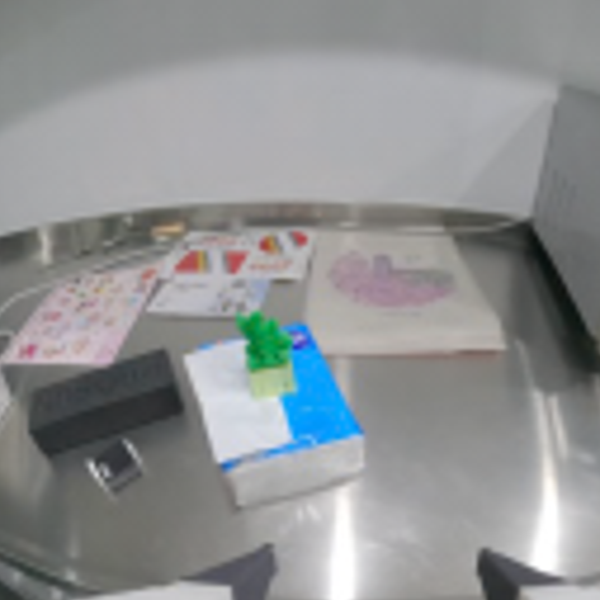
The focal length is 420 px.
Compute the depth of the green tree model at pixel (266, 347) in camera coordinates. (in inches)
11.1 inches.
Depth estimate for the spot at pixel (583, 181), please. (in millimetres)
422 millimetres.
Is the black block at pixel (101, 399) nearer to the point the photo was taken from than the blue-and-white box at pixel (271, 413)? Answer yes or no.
No.
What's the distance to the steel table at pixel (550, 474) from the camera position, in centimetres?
27.0 centimetres.
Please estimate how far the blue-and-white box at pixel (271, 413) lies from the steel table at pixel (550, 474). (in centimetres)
23.3 centimetres.
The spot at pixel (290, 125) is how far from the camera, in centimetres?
61.9 centimetres.
